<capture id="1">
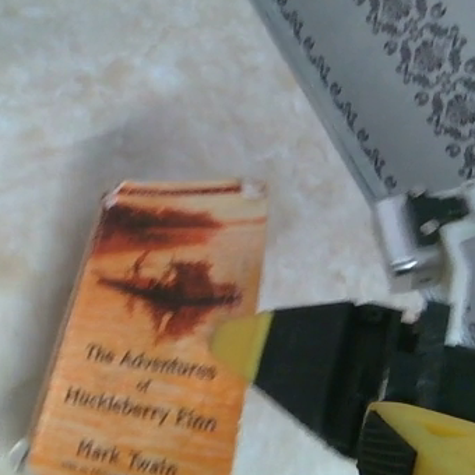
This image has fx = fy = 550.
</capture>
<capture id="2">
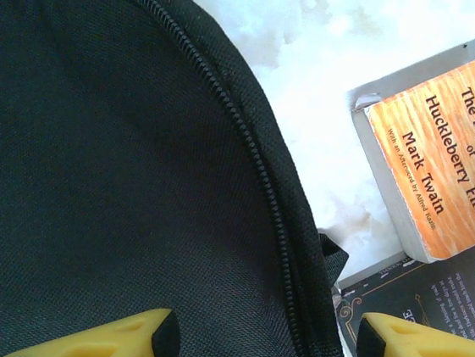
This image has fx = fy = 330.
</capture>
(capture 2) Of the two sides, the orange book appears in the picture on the right.
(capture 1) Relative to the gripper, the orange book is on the left.
